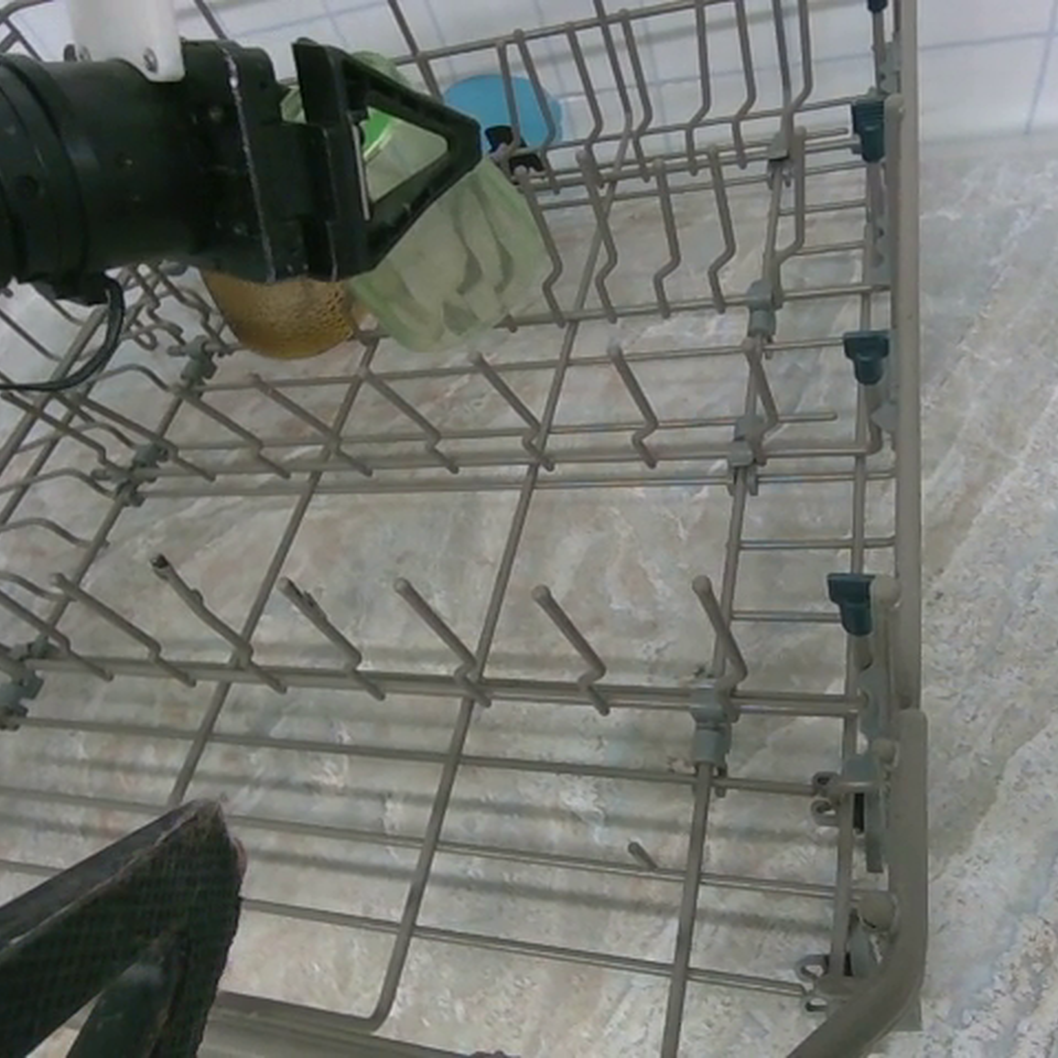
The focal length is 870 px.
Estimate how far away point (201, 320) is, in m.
0.502
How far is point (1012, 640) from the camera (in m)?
0.302
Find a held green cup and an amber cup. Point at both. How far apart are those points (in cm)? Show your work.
Held green cup: at (439, 232), depth ≈ 32.4 cm
Amber cup: at (285, 316), depth ≈ 37.9 cm
Gap in the image plane ≈ 8.2 cm
Depth gap = 37.9 - 32.4 = 5.5 cm
Total distance = sqrt(gap in the image plane^2 + depth gap^2) = sqrt(8.2^2 + 5.5^2) = 9.9 cm
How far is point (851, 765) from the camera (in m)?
0.251
